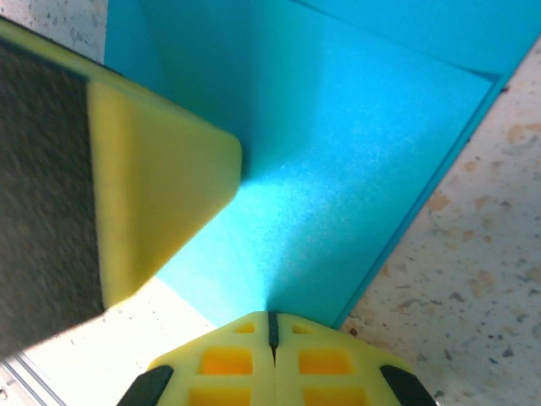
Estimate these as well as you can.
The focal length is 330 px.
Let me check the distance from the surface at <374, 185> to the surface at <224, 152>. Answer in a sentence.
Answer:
In the real scene, the surface at <374, 185> and the surface at <224, 152> are separated by 1.2 inches, point to point.
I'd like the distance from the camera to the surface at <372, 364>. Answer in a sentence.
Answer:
In this image, the depth of the surface at <372, 364> is roughly 2.4 inches.
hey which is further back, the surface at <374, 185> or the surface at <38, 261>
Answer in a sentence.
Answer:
Comparing the surface at <374, 185> with the surface at <38, 261>, the object at greater depth is the surface at <374, 185>.
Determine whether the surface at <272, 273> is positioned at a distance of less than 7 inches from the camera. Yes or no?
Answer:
yes
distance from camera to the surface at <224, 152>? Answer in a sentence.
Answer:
From the lens, the surface at <224, 152> is about 2.7 inches away.
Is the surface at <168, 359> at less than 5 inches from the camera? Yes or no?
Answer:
yes
